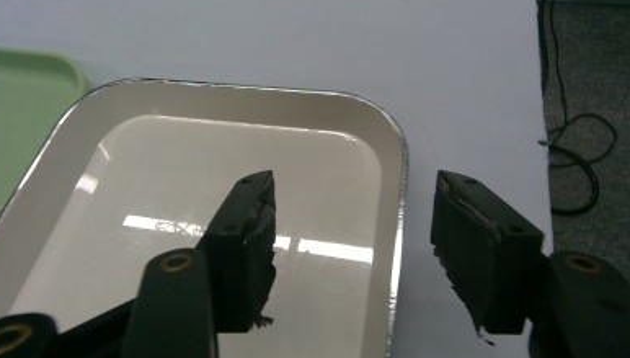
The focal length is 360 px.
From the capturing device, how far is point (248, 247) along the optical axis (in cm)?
7.0

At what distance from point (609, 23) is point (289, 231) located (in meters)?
1.23

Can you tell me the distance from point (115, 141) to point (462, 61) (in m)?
0.17

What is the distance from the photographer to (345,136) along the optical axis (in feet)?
0.51

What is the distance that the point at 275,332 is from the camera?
0.409 feet

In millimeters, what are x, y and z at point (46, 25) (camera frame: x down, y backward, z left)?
(-94, -220, 164)

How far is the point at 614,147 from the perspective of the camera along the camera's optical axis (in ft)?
2.59

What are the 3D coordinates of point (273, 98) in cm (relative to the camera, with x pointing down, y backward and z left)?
(-3.5, -15.4, 1.8)

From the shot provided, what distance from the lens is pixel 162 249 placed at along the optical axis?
14.4 centimetres

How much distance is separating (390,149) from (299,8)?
0.11m

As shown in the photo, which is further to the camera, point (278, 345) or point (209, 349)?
point (278, 345)

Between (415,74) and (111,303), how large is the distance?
0.17 metres

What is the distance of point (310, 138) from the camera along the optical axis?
159 millimetres

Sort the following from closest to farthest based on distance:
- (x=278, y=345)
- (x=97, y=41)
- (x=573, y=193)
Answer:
(x=278, y=345) → (x=97, y=41) → (x=573, y=193)

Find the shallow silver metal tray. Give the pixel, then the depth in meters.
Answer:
(224, 136), 0.165 meters

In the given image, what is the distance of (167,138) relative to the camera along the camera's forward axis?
169 millimetres

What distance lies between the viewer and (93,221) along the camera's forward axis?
154mm

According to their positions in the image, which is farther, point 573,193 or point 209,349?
point 573,193
